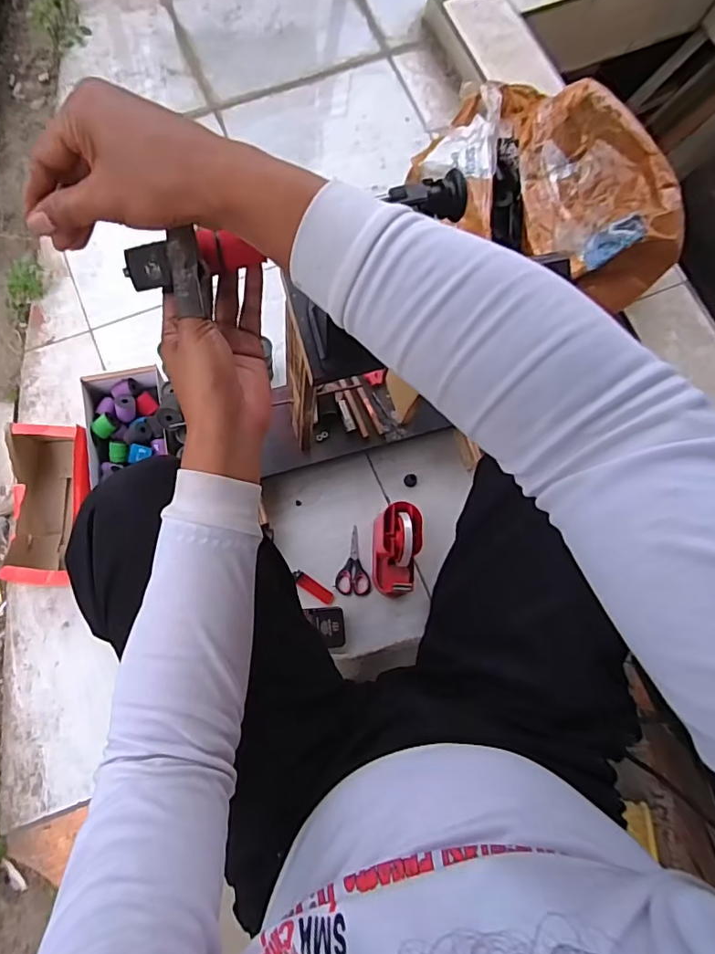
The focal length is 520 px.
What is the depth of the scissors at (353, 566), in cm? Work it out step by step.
Opposite edges: (352, 529), (369, 593)
Actual size across the view ≈ 11.7 cm
Size in the image = √((369 − 352)² + (593 − 529)²) = 66 px
Depth = focal length × actual size / size in the image = 520 × 11.7 / 66 = 92.2 cm
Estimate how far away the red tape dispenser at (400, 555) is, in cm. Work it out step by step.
Opposite edges: (396, 501), (396, 597)
Actual size across the view ≈ 16.0 cm
Size in the image = 597 − 501 = 96 px
Depth = focal length × actual size / size in the image = 520 × 16.0 / 96 = 86.7 cm
